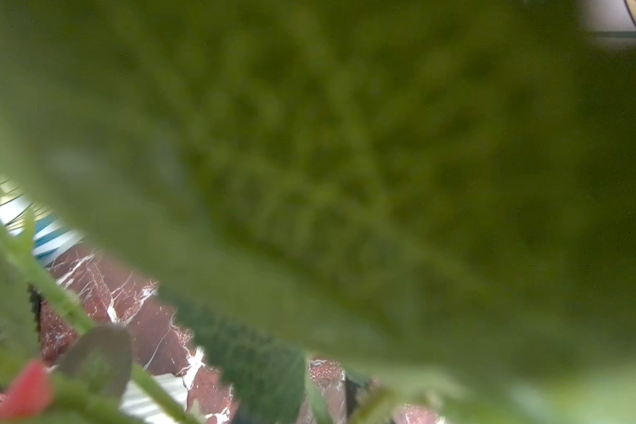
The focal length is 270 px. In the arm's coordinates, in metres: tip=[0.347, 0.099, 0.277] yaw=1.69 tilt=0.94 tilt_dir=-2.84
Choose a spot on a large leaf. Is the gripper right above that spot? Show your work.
Large leaf: at (260, 364)
Going straight down, the gripper lands at: (364, 362)
Error right in the image ≈ 0.000 m
Error up in the image ≈ 0.002 m
Image right, in the arm's axes = (cos(yaw), sin(yaw)) = (cos(1.69), sin(1.69)) = (-0.119, 0.993)
Image up, in the arm's axes = (-sin(yaw), cos(yaw)) = (-0.993, -0.119)
Move = error right * image right + error up * image up = 0.000 * (-0.119, 0.993) + 0.002 * (-0.993, -0.119) = (-0.002, 0.000) m
New position = tip + move = (0.347, 0.099) + (-0.002, 0.000) = (0.345, 0.099) m
Length of the move = sqrt((-0.002)^2 + 0.000^2) = 0.002 m
Lined up (within 0.02 m)? 0.002 < 0.02, so yes
